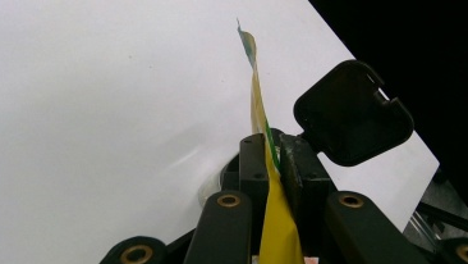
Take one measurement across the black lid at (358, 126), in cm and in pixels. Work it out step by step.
True size ≈ 7.0 cm
Endpoints: (320, 81), (380, 152)
Size in the image = √((380 - 320)² + (152 - 81)²) = 93 px
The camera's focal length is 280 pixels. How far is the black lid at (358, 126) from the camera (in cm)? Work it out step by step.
Distance = focal length × true size / size in the image = 280 × 7.0 / 93 = 21.1 cm
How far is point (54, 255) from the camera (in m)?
0.213
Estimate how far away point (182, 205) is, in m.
0.265
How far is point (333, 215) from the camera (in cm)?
7.1
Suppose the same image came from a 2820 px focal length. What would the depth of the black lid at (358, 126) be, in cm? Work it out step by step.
Distance = focal length × true size / size in the image = 2820 × 7.0 / 93 = 212.3 cm
